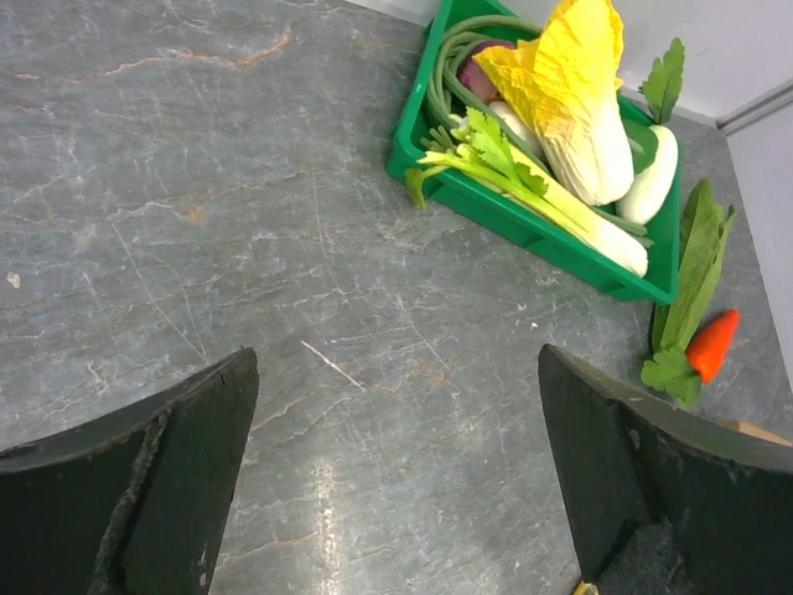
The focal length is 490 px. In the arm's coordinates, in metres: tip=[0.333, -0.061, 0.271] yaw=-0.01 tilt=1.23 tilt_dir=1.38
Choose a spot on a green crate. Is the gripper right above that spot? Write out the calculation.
Green crate: pixel (455, 191)
Spot straight below the gripper: (251, 421)
Gap right in the picture ≈ 0.166 m
Gap up in the picture ≈ 0.217 m
Picture right, in the arm's axes = (cos(yaw), sin(yaw)) = (cos(-0.01), sin(-0.01)) = (1.000, -0.010)
Picture up, in the arm's axes = (-sin(yaw), cos(yaw)) = (0.010, 1.000)
Move = gap right × picture right + gap up × picture up = 0.166 × (1.000, -0.010) + 0.217 × (0.010, 1.000) = (0.168, 0.215) m
Goal = tip + move = (0.333, -0.061) + (0.168, 0.215) = (0.501, 0.154) m
Length of the move = √(0.168² + 0.215²) = 0.273 m
Lined up (within 0.02 m)? 0.273 ≥ 0.02, so no
